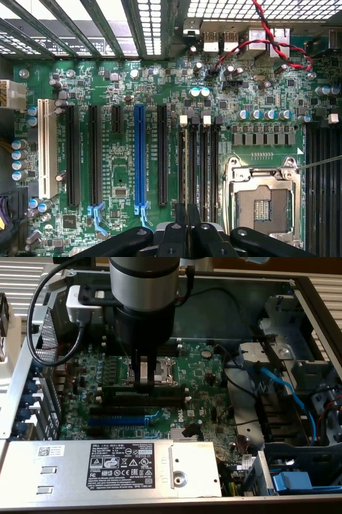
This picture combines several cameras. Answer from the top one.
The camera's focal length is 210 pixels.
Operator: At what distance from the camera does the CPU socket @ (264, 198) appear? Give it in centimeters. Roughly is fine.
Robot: 20
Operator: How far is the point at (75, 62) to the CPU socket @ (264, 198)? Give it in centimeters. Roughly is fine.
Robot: 22
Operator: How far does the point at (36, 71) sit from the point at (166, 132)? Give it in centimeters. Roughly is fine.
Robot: 13
